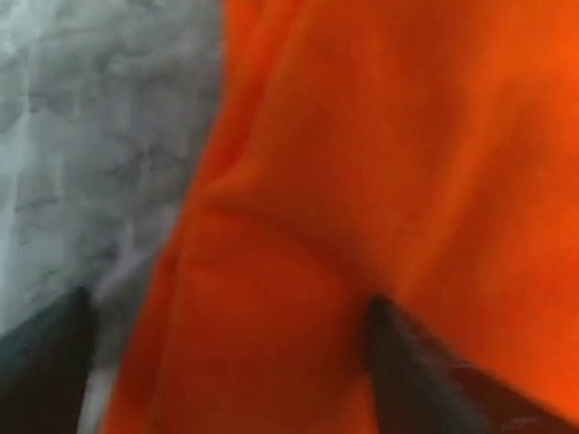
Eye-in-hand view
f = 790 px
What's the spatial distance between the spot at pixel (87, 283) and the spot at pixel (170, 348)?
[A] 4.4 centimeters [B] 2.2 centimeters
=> [B] 2.2 centimeters
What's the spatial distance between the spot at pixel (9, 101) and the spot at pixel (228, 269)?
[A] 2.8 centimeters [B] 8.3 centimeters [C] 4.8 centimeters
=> [C] 4.8 centimeters
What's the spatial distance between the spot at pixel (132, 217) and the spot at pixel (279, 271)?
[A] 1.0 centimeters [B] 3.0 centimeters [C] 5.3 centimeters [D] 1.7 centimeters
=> [B] 3.0 centimeters
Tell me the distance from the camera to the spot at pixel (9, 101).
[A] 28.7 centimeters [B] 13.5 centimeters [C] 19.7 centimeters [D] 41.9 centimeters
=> [B] 13.5 centimeters
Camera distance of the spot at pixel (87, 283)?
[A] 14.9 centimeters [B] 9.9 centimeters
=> [A] 14.9 centimeters
